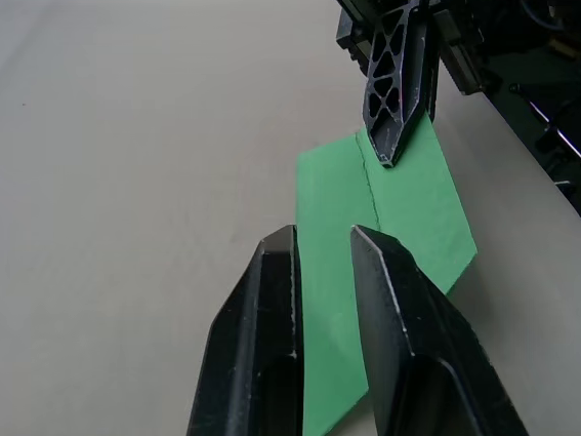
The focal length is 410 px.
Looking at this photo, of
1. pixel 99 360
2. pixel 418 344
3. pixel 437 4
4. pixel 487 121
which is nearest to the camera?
pixel 418 344

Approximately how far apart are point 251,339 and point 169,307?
0.321ft

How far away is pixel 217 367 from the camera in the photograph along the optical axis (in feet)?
0.198

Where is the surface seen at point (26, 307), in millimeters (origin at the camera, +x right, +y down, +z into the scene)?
(-93, 32, 142)

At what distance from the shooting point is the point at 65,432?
0.119 m

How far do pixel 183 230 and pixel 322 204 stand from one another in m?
0.066

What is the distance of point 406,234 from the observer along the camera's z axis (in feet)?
0.522

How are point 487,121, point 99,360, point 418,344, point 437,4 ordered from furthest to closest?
point 487,121, point 437,4, point 99,360, point 418,344

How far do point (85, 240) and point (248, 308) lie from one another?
0.122 metres

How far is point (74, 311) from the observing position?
5.67 inches

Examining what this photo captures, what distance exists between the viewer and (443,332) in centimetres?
6.3

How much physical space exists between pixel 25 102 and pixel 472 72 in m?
0.234

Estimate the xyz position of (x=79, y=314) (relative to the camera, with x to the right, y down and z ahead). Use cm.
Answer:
(-7.5, 3.4, 14.4)

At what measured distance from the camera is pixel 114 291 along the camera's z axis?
15.2 centimetres

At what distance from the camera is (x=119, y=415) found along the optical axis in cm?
12.5

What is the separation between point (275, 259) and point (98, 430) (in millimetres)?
90

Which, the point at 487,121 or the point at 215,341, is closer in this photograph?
the point at 215,341

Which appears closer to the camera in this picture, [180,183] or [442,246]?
[442,246]

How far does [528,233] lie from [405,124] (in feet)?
0.326

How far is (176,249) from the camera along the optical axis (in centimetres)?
16.9

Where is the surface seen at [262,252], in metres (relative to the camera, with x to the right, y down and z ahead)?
(-0.005, 0.007, 0.080)

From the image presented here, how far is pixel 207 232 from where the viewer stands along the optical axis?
0.584 feet
